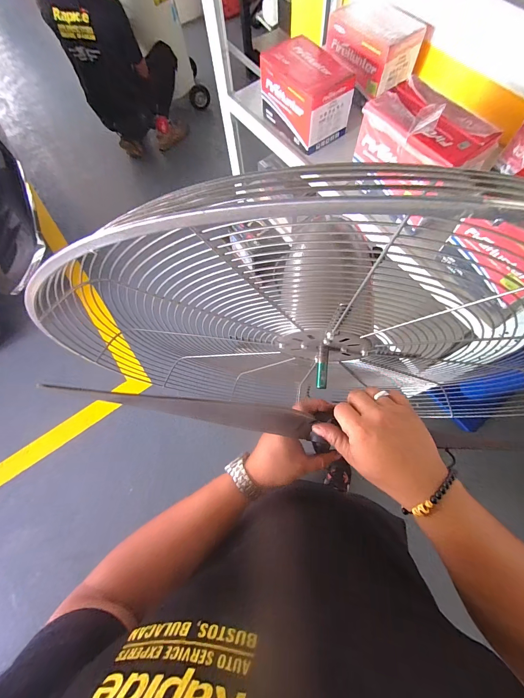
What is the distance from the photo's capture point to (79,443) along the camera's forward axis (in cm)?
150.6

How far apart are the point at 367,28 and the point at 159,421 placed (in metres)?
1.754

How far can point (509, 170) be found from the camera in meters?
0.836

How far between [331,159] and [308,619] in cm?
132.3

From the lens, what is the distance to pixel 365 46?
0.971 m

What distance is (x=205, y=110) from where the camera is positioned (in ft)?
6.965

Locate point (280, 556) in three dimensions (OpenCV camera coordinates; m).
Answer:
(0.029, 0.311, 0.427)

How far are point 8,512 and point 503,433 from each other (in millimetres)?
2530

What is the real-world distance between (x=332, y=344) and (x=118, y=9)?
2.114 meters

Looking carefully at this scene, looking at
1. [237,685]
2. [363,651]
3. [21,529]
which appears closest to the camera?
[237,685]

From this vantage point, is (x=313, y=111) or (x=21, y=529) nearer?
(x=313, y=111)

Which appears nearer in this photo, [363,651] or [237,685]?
[237,685]

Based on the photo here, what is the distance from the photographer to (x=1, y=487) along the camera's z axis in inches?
57.36

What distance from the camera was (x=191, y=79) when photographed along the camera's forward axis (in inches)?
79.50

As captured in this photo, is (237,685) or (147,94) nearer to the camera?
(237,685)

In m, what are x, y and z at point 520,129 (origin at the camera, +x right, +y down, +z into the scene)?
(0.718, -0.606, 0.791)

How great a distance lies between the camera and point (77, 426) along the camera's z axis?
155.0 cm

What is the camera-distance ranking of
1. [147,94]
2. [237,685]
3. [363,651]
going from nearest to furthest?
[237,685] → [363,651] → [147,94]

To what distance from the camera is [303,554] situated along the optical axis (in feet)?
1.403

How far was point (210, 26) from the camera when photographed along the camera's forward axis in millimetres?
1024

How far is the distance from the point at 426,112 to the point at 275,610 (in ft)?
3.613

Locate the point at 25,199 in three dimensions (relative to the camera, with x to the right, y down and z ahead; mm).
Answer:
(-1210, -762, 1532)

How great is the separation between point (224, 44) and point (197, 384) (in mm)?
1219
